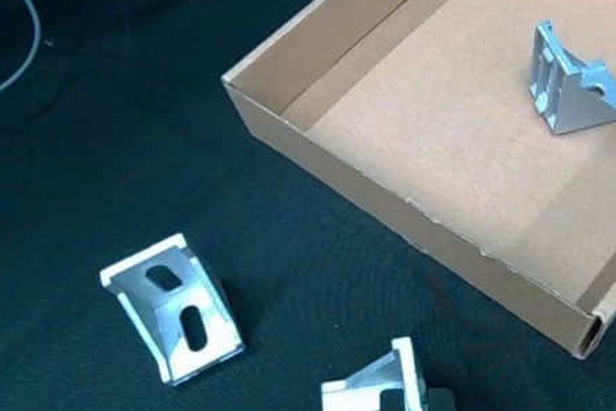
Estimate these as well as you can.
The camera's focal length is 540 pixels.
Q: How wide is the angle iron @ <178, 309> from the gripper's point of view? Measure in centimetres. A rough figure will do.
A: About 4 centimetres.
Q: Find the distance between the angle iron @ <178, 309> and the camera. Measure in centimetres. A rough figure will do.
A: About 23 centimetres.
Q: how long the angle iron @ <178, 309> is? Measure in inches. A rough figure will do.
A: About 2 inches.
